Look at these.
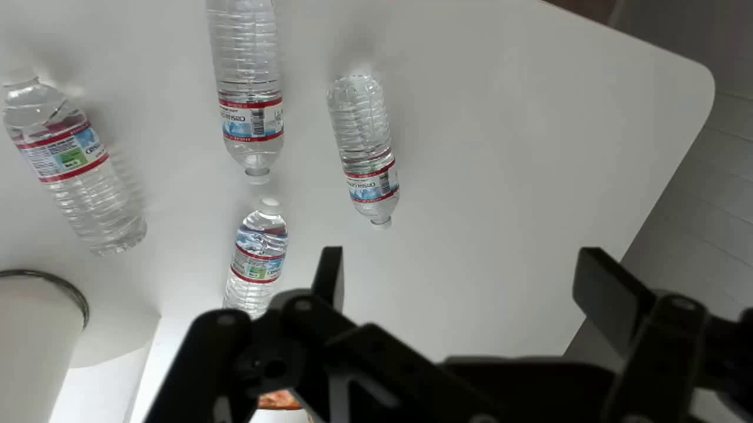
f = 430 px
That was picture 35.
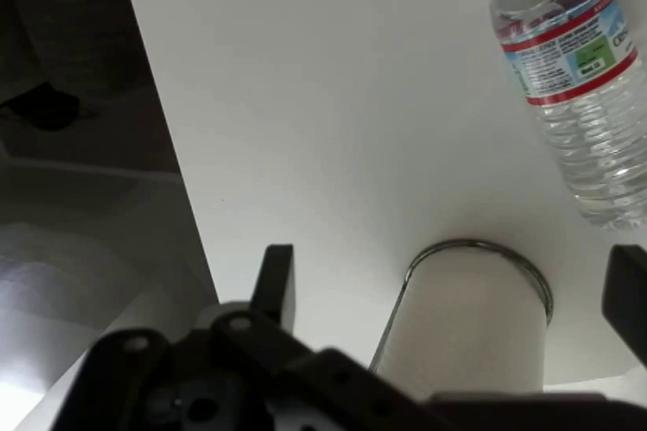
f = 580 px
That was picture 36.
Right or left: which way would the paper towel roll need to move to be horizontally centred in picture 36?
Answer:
left
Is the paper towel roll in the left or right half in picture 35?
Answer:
left
